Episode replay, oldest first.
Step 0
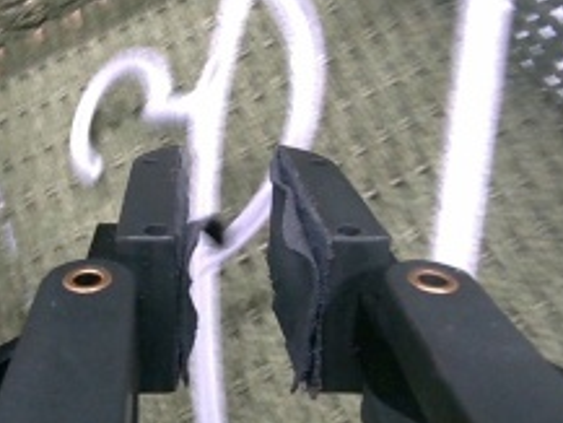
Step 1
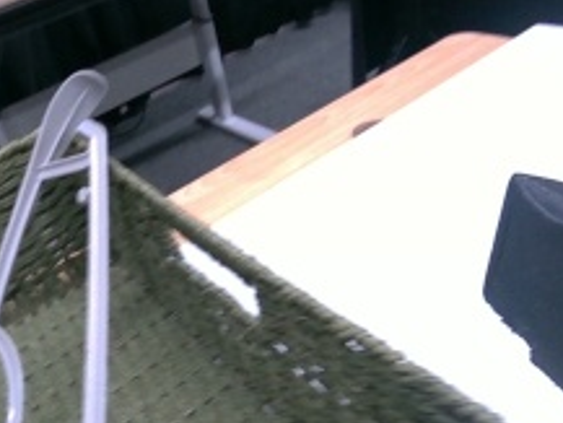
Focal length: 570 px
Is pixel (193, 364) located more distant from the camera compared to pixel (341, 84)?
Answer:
No
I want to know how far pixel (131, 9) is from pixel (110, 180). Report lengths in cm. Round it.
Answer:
162 centimetres
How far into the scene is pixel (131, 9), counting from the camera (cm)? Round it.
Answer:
178 centimetres
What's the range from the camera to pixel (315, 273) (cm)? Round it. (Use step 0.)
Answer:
9 centimetres
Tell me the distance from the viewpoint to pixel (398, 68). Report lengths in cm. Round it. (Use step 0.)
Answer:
28 centimetres
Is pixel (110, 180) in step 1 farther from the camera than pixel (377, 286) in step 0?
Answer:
Yes
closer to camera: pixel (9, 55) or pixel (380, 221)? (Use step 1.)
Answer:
Pixel (380, 221)
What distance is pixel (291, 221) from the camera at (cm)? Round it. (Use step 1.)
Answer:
46 centimetres
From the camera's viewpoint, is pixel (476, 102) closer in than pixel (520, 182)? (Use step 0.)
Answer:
Yes
